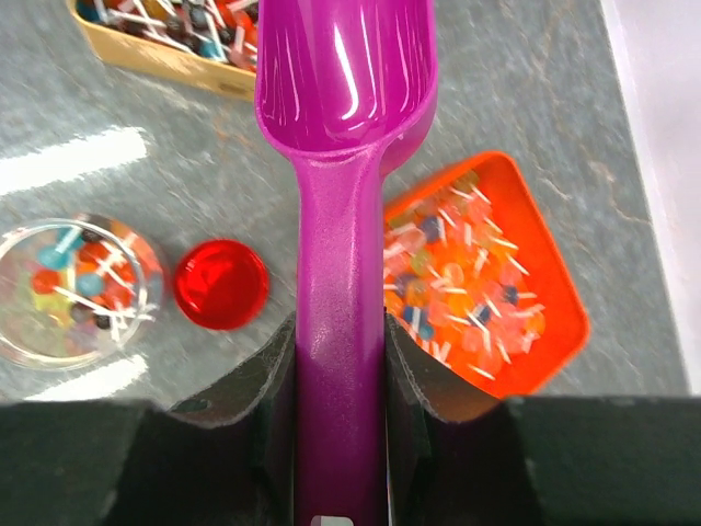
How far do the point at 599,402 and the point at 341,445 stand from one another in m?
0.076

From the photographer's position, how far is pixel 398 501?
86mm

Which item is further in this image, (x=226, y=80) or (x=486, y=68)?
(x=486, y=68)

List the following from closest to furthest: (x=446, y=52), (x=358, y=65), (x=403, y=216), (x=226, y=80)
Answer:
(x=358, y=65) < (x=226, y=80) < (x=403, y=216) < (x=446, y=52)

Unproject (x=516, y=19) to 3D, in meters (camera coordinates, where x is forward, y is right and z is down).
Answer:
(0.397, 0.157, -0.229)

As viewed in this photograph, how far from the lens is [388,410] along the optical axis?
0.102 meters

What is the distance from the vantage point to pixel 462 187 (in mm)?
370

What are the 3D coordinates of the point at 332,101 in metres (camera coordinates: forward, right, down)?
(0.150, -0.006, -0.057)

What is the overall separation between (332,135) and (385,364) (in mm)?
81

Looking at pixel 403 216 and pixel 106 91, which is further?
pixel 403 216

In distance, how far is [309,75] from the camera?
0.151 metres

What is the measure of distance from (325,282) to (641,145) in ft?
1.590

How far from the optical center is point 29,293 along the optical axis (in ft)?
0.764

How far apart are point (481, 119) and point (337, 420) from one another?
353 millimetres

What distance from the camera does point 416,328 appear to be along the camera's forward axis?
1.170 ft

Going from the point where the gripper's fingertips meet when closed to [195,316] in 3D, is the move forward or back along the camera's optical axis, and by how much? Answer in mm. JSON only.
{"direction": "forward", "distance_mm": 150}

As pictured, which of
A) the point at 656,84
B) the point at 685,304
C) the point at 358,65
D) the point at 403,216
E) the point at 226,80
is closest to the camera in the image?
the point at 358,65

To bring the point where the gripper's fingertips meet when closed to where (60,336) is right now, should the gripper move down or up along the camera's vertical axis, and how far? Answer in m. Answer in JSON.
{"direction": "down", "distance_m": 0.022}

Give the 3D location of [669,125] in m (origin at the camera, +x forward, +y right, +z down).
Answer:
(0.426, 0.323, -0.139)

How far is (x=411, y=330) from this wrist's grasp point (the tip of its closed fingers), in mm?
216

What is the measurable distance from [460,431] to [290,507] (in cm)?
7.0

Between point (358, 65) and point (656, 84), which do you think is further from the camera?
point (656, 84)

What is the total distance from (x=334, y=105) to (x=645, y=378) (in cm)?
49.0

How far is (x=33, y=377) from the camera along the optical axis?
0.276m

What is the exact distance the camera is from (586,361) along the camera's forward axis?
434mm

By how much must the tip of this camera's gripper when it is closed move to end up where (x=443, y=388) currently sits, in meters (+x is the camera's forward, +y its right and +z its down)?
(-0.065, 0.020, 0.004)

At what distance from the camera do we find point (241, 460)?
2.08 inches
